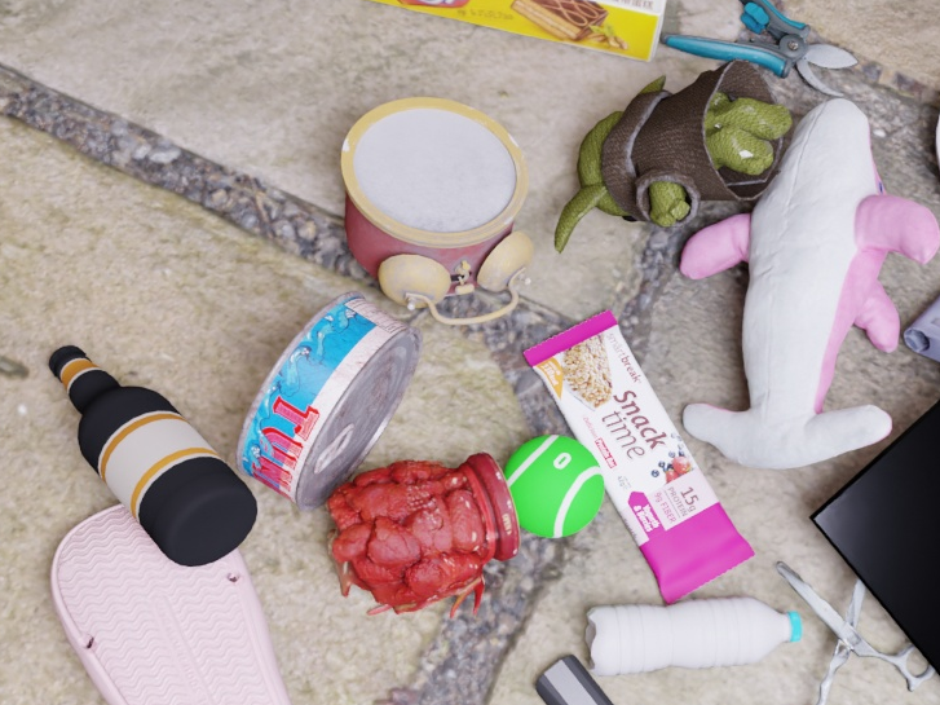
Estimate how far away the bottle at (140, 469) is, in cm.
71.7
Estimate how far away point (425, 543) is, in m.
0.68
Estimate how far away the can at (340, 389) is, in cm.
71.7
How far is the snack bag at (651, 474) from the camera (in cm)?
79.4
